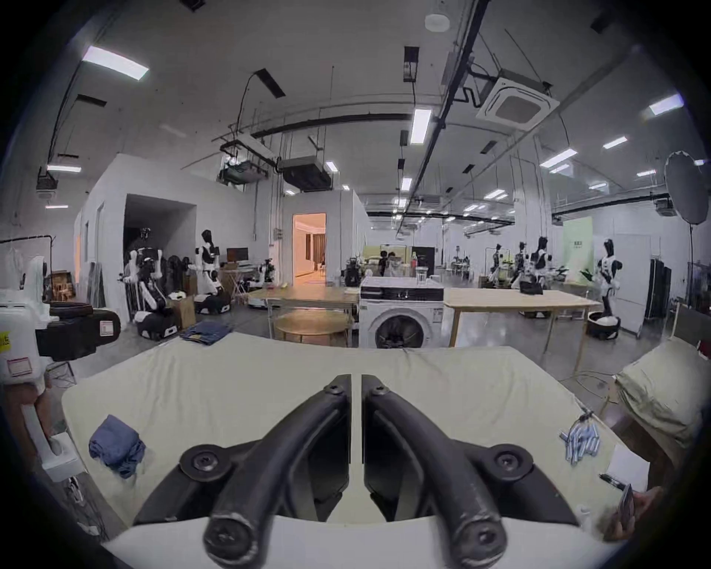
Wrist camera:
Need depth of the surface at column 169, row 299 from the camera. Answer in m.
2.35 m

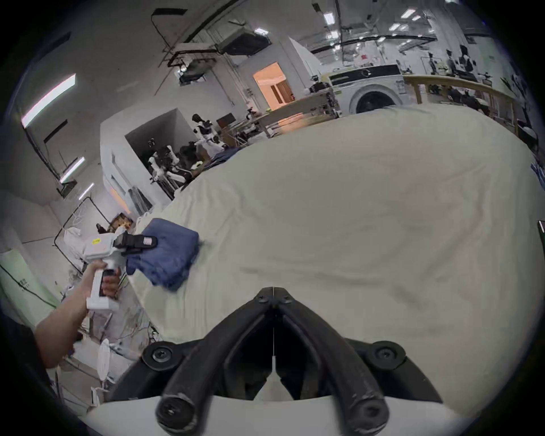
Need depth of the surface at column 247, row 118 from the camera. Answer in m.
3.32 m

